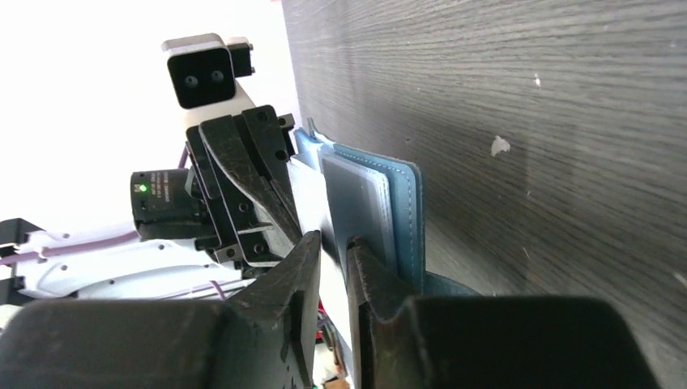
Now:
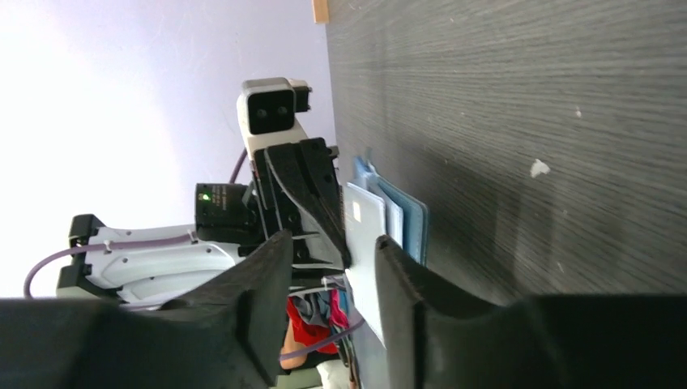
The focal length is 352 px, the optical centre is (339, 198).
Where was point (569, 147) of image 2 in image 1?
[530, 121]
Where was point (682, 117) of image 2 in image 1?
[652, 80]
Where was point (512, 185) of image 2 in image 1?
[473, 165]
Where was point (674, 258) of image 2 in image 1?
[645, 242]
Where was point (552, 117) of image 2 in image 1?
[510, 87]
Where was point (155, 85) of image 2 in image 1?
[102, 75]
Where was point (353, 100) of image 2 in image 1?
[314, 81]
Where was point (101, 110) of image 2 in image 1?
[44, 106]
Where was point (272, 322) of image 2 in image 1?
on the gripper
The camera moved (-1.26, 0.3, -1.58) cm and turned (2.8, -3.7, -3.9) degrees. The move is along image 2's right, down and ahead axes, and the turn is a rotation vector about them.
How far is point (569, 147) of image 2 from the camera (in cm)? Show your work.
In image 1: (530, 121)
Lens distortion: small
With the camera's turn undone = (530, 121) rotated by (-2.8, 3.7, 3.9) degrees = (563, 151)
Parallax in x = 563 − 569 = -6 px, too small to triangulate
Depth ≈ 11.7 cm
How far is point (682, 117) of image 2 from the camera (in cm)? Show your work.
In image 1: (652, 80)
Lens distortion: small
With the camera's turn undone = (652, 80) rotated by (-2.8, 3.7, 3.9) degrees = (698, 115)
Parallax in x = 698 − 682 = 16 px
Pixels from centre = 698 − 339 = 359 px
Depth = (focal length × move right − pixels from centre × move ahead) / parallax = (352 × (-1.26) − 359 × (-1.58)) / 16 = (-443.52 − (-567.22)) / 16 = 123.7 / 16 = 7.7 cm
